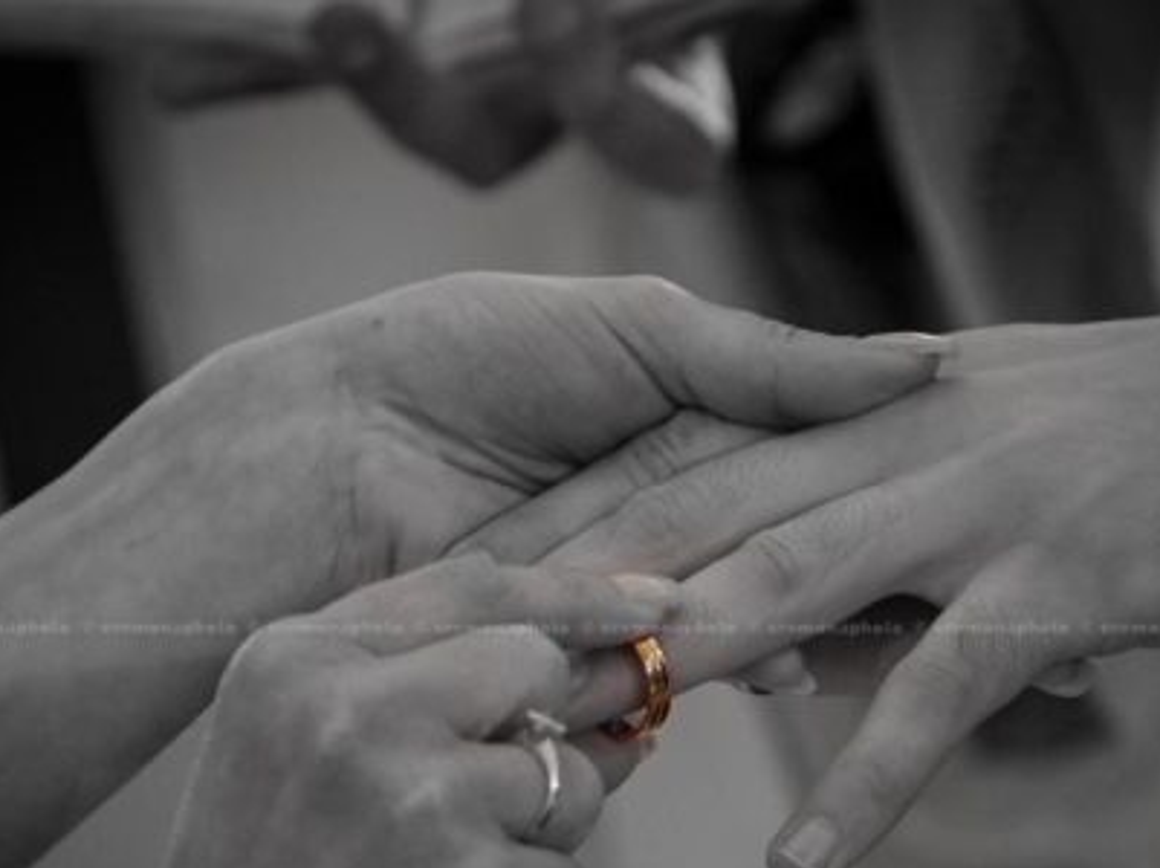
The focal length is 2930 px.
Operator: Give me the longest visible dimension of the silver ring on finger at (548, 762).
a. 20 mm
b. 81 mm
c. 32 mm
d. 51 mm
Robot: a.
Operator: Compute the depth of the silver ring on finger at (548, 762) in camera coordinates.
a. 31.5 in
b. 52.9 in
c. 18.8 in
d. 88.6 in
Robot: c.
